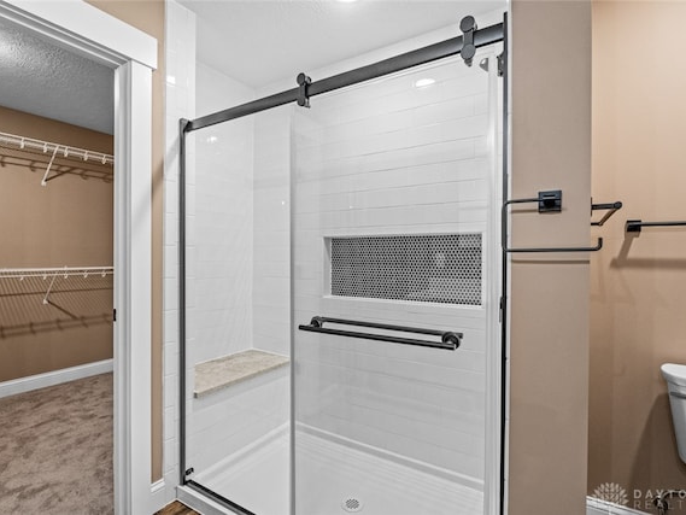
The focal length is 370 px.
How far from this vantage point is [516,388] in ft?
3.66

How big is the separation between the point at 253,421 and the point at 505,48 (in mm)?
2167

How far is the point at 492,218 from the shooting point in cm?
124

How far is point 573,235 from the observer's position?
41.0 inches

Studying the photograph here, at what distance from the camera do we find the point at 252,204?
246 centimetres

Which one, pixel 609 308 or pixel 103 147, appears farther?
pixel 103 147

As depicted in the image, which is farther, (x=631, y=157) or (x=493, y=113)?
(x=631, y=157)

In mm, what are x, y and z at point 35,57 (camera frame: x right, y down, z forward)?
(-2019, -1315, 2401)

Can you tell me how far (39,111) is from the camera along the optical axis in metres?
3.30

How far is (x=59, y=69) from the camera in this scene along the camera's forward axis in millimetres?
2561

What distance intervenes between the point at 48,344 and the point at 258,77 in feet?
10.4

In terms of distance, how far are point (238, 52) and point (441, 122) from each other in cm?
170

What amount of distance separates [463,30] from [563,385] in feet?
3.74

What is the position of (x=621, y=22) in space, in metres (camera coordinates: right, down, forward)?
(1.21, -1.02, 1.61)

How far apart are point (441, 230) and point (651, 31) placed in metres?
1.25

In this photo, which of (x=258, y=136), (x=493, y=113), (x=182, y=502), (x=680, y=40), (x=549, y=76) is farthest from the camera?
(x=258, y=136)

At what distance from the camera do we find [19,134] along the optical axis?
327cm

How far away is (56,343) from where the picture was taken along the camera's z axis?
357cm

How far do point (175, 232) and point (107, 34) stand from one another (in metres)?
0.90

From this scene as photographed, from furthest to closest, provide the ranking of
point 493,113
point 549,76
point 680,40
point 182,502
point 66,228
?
point 66,228 > point 182,502 > point 680,40 > point 493,113 > point 549,76

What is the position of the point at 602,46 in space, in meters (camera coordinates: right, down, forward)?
(1.15, -0.94, 1.65)

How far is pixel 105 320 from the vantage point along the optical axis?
3956mm

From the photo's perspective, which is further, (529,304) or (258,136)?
(258,136)
